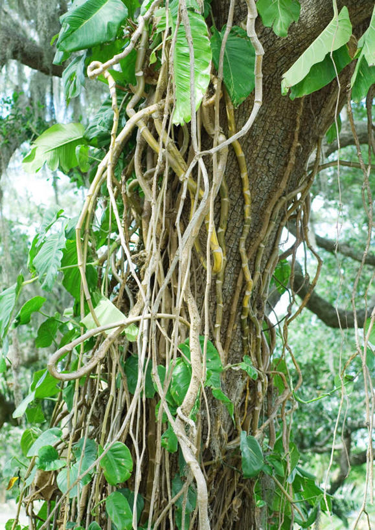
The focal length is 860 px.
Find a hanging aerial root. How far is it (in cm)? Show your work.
Position in the image: (244, 227)
Opposite edges: (227, 93), (248, 349)
Size in pixels = sqrt((248 - 227)^2 + (349 - 93)^2) = 257 px
Actual size: about 109.2 cm
Depth = focal length * actual size / size in pixels = 860 * 109.2 / 257 = 365.4 cm
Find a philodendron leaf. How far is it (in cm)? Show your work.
Position in the image: (319, 49)
Opposite edges: (281, 92), (348, 13)
Size in pixels = sqrt((348 - 281)^2 + (92 - 13)^2) = 104 px
Actual size: about 39.4 cm
Depth = focal length * actual size / size in pixels = 860 * 39.4 / 104 = 325.8 cm
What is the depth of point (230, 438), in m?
3.667
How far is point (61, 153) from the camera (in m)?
4.127
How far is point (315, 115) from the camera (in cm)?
374.9
